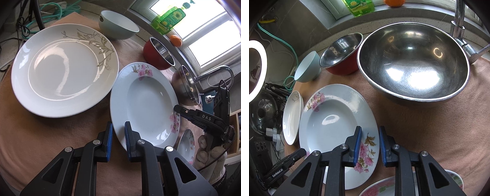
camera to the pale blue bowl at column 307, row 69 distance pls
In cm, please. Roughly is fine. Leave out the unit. 19
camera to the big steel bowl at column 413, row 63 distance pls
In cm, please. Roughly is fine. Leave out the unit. 12
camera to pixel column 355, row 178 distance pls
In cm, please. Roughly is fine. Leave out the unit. 11
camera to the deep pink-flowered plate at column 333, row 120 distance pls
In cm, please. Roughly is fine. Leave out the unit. 17
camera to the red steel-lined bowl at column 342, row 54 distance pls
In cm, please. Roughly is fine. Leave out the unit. 20
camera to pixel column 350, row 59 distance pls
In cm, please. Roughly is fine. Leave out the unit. 14
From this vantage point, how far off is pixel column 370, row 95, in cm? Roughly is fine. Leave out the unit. 16
